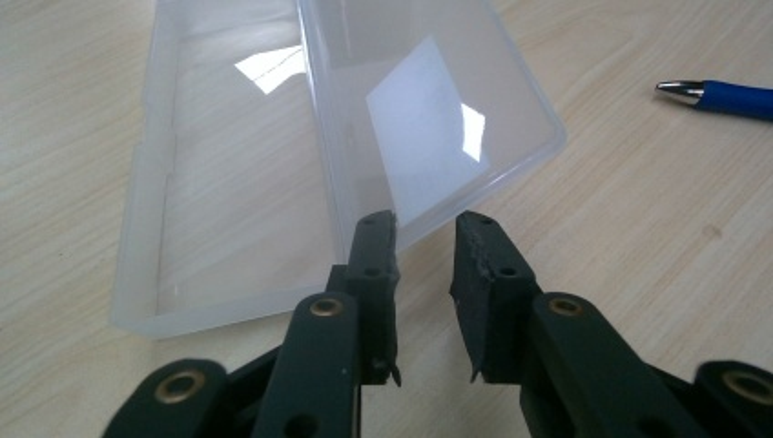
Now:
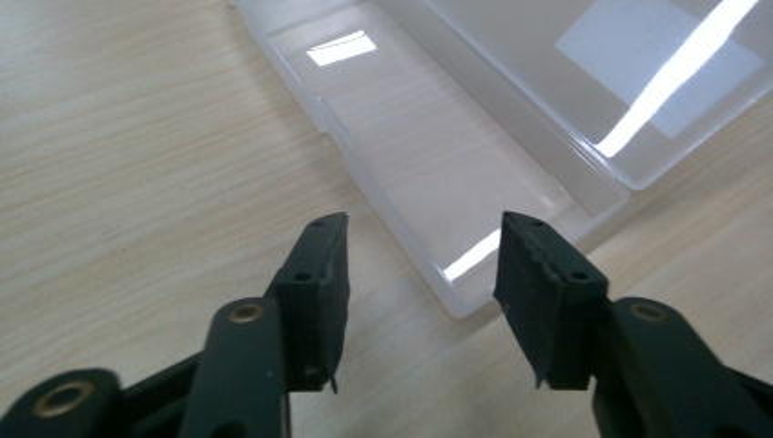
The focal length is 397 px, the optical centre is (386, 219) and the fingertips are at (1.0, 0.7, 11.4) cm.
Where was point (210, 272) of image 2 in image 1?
[91, 335]
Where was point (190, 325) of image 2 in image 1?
[72, 394]
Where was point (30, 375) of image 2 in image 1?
out of view
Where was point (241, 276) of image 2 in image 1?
[123, 333]
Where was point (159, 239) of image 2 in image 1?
[38, 312]
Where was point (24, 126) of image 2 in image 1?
out of view
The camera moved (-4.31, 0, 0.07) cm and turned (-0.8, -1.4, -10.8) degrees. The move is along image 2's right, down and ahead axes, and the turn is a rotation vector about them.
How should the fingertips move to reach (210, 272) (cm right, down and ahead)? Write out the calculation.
In image 1: (91, 335)
Lens distortion: small
Without the rotation = (91, 335) rotated by (0.8, 1.4, 10.8) degrees = (91, 272)
Shift in x = 91 - 210 = -119 px
Pixels from centre = 91 - 386 = -295 px
Depth = (focal length · move right - pixels from centre · move ahead) / shift = (397 · (-4.31) - (-295) · 0.07) / (-119) = (-1711.07 - (-20.65)) / (-119) = -1690.42 / (-119) = 14.2 cm
Right of the camera = (x - centre x) · depth / focal length = (210 - 386) · 14.2 / 397 = -6.3 cm
Down from the camera = (y - centre y) · depth / focal length = (272 - 219) · 14.2 / 397 = 1.9 cm
Offset = (right, down, depth) - fingertips = (-6.3, 1.9, 14.2) - (1.0, 0.7, 11.4) = (-7.3, 1.2, 2.8) cm
Would closing now pinch that exact spot? no
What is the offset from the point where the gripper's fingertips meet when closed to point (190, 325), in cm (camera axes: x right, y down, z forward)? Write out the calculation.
In image 1: (72, 394)
Lens distortion: small
Without the rotation = (72, 394) rotated by (0.8, 1.4, 10.8) degrees = (63, 325)
Shift in x = 63 - 190 = -127 px
Pixels from centre = 63 - 386 = -323 px
Depth = (focal length · move right - pixels from centre · move ahead) / shift = (397 · (-4.31) - (-323) · 0.07) / (-127) = (-1711.07 - (-22.61)) / (-127) = -1688.46 / (-127) = 13.3 cm
Right of the camera = (x - centre x) · depth / focal length = (190 - 386) · 13.3 / 397 = -6.6 cm
Down from the camera = (y - centre y) · depth / focal length = (325 - 219) · 13.3 / 397 = 3.6 cm
Offset = (right, down, depth) - fingertips = (-6.6, 3.6, 13.3) - (1.0, 0.7, 11.4) = (-7.6, 2.9, 1.9) cm
Would closing now pinch that exact spot? no
